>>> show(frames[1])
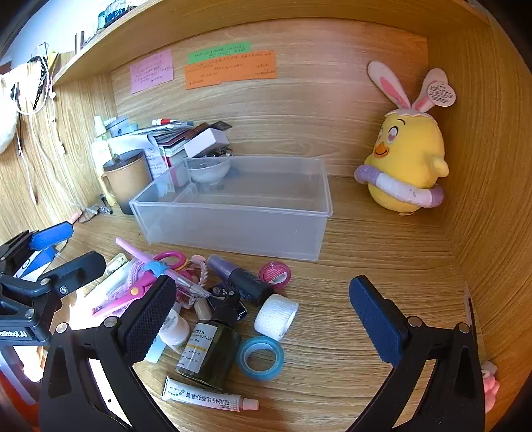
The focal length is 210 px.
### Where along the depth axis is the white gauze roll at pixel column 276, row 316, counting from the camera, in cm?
15.1 cm.

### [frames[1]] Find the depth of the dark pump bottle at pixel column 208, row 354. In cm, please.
12.2 cm.

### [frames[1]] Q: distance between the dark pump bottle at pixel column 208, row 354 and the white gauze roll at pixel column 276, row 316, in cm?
6.2 cm.

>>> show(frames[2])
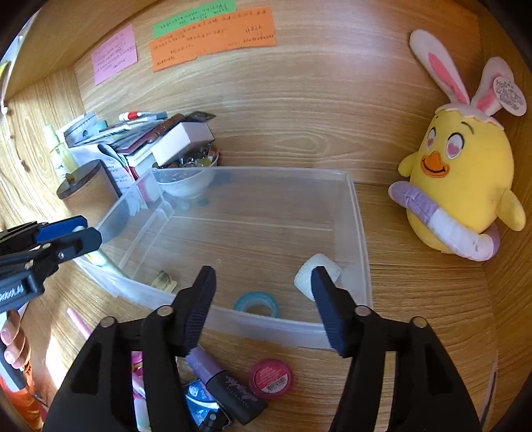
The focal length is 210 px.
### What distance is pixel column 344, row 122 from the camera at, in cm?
24.7 cm.

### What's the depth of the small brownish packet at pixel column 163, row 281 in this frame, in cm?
18.9 cm.

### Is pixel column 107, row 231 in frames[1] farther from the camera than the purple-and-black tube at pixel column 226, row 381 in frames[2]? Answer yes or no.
Yes.

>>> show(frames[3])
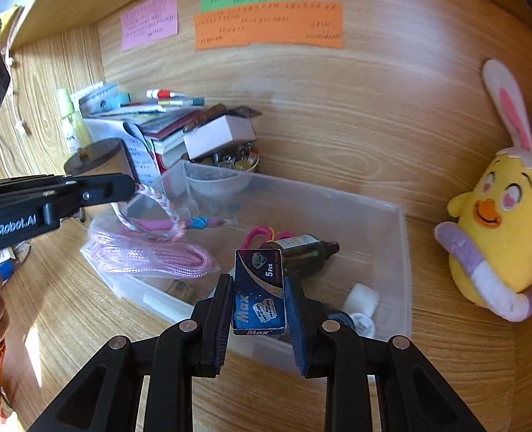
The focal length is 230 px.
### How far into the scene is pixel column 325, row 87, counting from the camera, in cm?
25.2 cm.

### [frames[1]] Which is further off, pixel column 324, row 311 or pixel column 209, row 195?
Pixel column 209, row 195.

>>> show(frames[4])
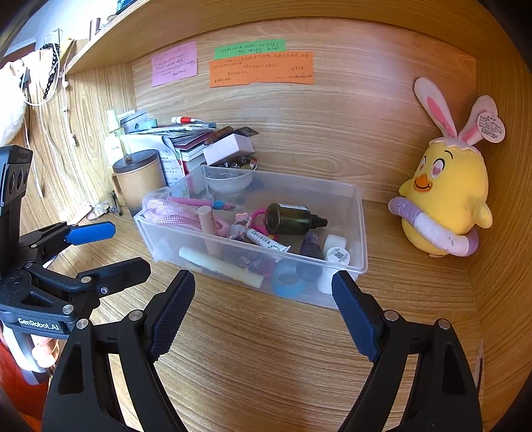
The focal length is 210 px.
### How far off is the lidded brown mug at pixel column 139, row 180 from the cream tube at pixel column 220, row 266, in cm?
20.9 cm.

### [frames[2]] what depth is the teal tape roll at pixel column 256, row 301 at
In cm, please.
16.6 cm.

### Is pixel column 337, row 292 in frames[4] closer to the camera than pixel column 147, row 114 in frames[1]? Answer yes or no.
Yes.

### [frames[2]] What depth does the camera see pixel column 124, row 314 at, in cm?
17.6 cm.

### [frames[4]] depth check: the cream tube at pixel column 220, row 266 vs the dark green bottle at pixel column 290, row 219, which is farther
The dark green bottle.

